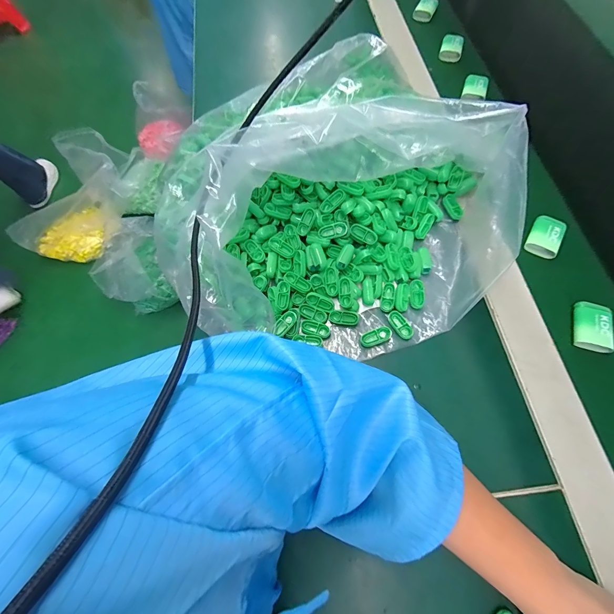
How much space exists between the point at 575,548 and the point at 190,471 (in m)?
0.338

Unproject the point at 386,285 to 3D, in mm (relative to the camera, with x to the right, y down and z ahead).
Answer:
(93, -25, 359)

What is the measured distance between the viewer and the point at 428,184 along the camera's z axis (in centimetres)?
40.4

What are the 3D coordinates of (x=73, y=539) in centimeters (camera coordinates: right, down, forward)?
(-7.5, 7.5, 9.9)

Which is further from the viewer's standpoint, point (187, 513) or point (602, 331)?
point (602, 331)

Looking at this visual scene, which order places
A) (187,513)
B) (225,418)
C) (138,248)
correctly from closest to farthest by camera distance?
(187,513) → (225,418) → (138,248)

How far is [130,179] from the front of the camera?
1.235 metres

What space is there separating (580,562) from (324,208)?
1.348ft

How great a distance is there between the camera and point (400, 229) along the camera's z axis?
0.382 metres

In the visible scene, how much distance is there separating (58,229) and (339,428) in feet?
5.278

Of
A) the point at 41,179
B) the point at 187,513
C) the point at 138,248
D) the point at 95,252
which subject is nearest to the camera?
the point at 187,513

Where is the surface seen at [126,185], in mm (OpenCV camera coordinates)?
(-723, -487, 1237)

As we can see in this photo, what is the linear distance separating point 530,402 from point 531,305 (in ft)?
0.358

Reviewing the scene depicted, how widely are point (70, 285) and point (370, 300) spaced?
1468 mm

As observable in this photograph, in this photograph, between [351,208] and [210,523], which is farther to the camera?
[351,208]

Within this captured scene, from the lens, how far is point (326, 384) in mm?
214

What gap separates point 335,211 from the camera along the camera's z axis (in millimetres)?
369

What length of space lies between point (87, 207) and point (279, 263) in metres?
1.356

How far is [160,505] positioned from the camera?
12.4cm

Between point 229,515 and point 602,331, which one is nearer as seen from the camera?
point 229,515

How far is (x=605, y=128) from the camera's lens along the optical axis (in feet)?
1.984

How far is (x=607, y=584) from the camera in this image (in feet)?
0.839

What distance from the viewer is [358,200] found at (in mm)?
369
